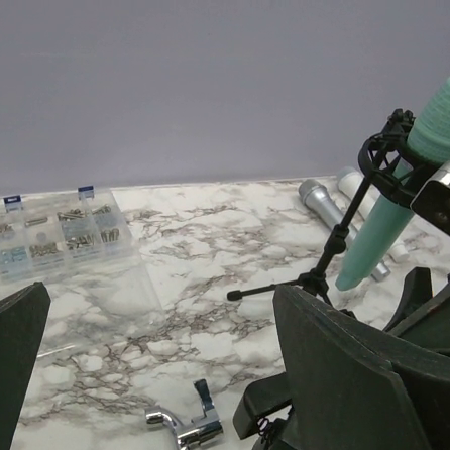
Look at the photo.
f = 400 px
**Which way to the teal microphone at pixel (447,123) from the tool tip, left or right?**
I'd say right.

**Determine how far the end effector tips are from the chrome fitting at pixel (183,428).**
33.4 cm in a straight line.

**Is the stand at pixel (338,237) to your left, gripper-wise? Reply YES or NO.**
NO

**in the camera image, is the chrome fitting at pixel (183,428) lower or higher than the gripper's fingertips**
The chrome fitting at pixel (183,428) is lower in the camera image.

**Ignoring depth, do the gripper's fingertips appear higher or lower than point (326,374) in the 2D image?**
The gripper's fingertips are higher in the 2D image.

